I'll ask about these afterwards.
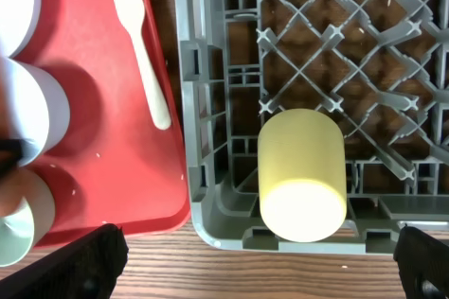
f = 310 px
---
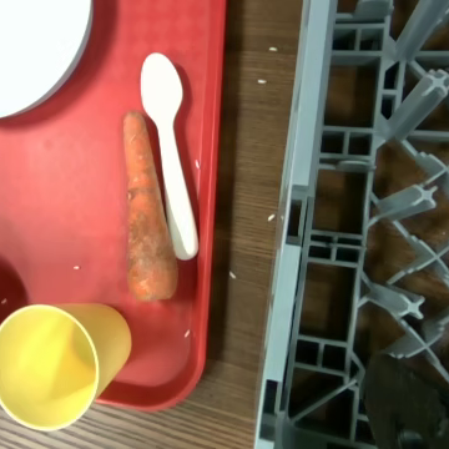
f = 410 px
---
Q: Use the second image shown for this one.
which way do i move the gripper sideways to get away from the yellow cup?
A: Right.
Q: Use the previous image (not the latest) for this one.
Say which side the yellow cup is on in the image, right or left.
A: Right.
